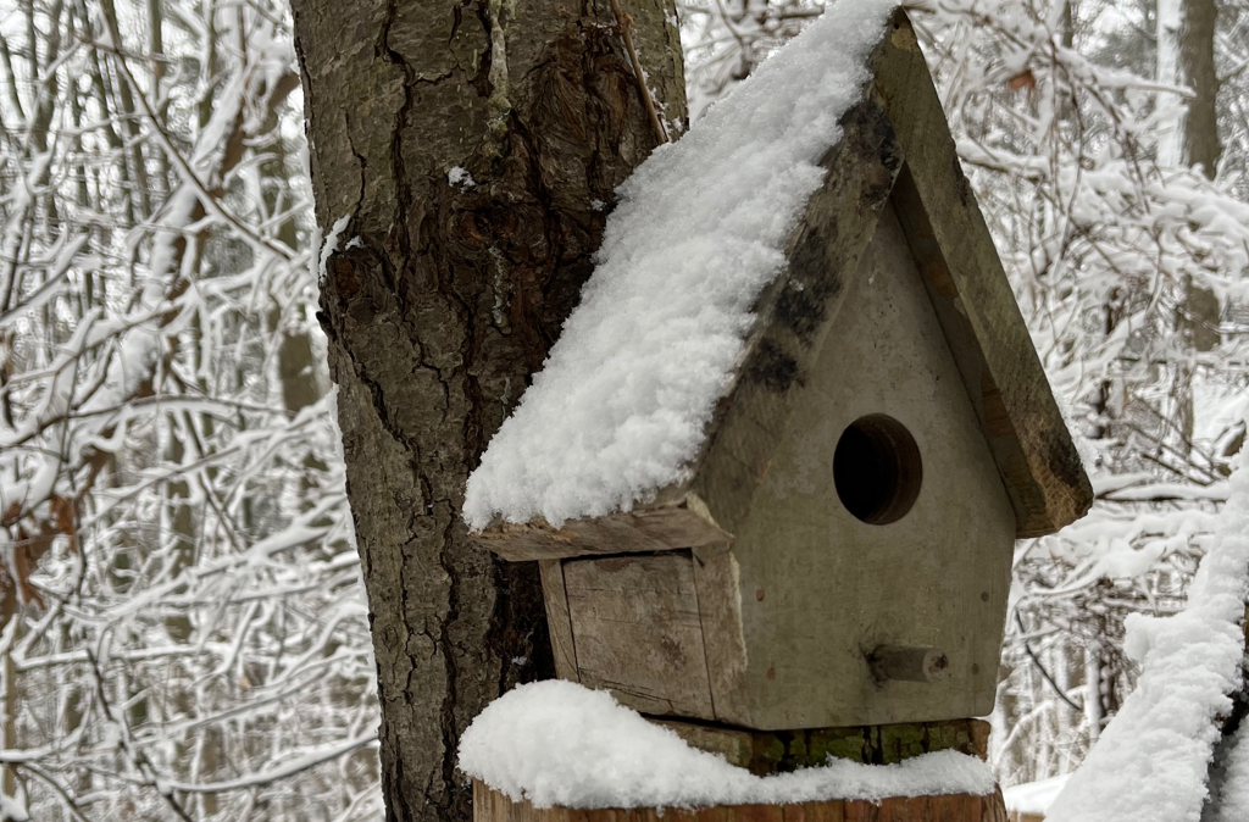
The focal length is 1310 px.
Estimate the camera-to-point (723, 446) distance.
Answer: about 382mm
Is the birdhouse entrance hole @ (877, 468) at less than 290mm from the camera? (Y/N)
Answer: N
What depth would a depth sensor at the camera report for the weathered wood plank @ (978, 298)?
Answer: about 457mm
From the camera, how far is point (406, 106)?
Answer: about 479mm
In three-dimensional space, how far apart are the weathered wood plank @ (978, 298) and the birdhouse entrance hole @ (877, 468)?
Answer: about 74mm
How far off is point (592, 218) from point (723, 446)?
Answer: about 133mm
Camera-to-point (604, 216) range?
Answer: about 482mm
